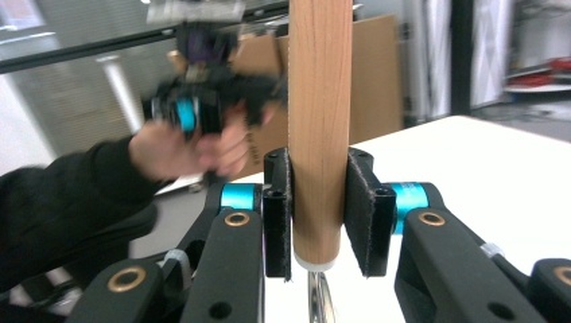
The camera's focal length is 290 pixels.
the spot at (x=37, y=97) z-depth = 1.9m
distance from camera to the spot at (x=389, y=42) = 2.0m
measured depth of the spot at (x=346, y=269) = 0.3m
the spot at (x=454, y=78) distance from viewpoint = 1.3m
